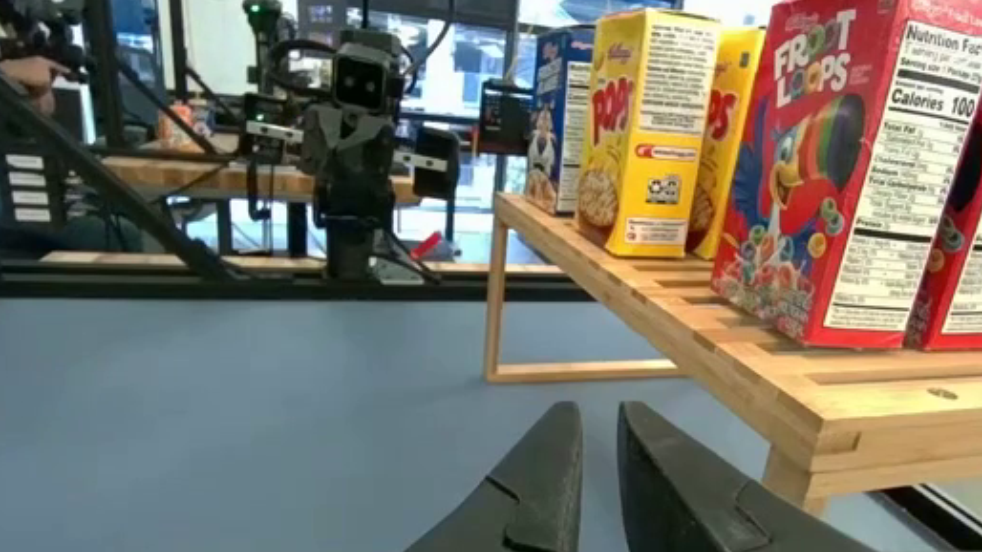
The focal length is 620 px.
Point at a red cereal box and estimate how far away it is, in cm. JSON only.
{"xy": [875, 58], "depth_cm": 18.8}
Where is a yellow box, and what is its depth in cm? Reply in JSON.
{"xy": [656, 44], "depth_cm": 28.6}
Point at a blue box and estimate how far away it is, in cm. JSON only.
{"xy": [566, 44], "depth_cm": 39.7}
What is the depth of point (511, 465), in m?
0.080
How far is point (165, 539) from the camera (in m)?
0.336
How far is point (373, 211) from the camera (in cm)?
70.9
